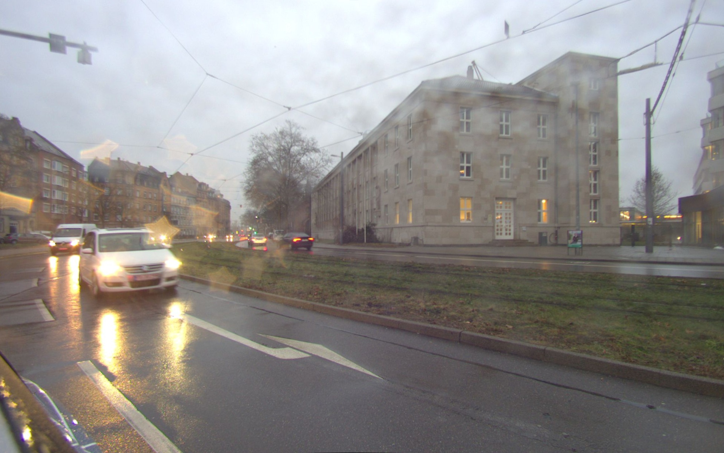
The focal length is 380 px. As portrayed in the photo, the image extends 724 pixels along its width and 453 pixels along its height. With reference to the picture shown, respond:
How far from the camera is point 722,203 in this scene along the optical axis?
3559 cm

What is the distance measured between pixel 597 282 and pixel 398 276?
5.58m

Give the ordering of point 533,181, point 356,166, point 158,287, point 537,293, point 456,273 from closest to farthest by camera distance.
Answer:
point 537,293, point 158,287, point 456,273, point 533,181, point 356,166

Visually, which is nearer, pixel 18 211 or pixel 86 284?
pixel 86 284

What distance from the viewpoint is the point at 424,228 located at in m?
29.0

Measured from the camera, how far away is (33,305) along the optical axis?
311 inches

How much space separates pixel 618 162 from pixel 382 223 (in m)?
21.3

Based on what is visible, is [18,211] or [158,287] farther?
[18,211]

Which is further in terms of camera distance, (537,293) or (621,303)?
(537,293)

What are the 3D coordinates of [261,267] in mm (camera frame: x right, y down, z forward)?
(-4084, 1737, 16154)

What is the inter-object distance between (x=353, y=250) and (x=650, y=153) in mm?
19832

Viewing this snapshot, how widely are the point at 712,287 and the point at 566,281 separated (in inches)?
123

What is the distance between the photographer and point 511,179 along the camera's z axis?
3102cm

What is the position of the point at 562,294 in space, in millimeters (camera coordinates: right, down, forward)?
(4522, 1480, 8263)

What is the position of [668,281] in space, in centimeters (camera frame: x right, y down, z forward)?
(871, 153, 1049)

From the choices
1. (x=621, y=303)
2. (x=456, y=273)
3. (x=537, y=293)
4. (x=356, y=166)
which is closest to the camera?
(x=621, y=303)

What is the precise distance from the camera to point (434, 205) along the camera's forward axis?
2922 centimetres

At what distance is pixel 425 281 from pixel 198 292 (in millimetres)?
6053

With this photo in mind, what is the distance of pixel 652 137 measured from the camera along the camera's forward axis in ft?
72.1

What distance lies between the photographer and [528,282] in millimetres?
10291

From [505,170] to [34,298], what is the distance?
3035 centimetres

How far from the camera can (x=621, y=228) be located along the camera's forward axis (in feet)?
104

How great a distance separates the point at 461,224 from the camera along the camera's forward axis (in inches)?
1167
